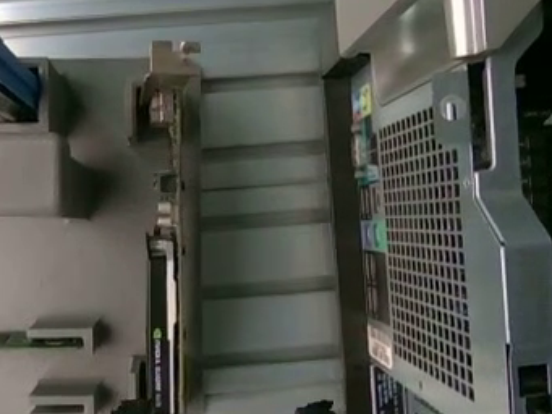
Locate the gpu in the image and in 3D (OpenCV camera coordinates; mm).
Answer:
(167, 264), at (-49, 26, 282)

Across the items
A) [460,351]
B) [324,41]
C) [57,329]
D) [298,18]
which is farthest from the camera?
[298,18]

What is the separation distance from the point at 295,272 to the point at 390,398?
0.287 feet

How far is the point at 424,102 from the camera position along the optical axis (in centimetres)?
26.3

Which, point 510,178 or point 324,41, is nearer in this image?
point 510,178

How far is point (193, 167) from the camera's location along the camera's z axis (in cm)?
36.1

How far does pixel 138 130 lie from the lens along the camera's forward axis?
0.339m

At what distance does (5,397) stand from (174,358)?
12.8 centimetres

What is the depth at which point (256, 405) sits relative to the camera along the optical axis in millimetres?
367

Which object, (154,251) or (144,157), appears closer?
(154,251)

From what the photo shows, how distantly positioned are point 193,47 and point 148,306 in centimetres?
11.6

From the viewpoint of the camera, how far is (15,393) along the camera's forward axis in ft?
1.121

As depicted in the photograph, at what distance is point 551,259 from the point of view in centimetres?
21.4

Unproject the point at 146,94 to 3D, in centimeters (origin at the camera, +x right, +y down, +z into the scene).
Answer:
(-5.9, -5.1, 28.7)

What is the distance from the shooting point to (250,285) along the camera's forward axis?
36.8cm

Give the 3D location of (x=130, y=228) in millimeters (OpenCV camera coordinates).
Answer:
(-83, 12, 355)

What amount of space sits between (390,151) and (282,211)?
8.6 centimetres

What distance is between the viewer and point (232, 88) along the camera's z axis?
0.370m
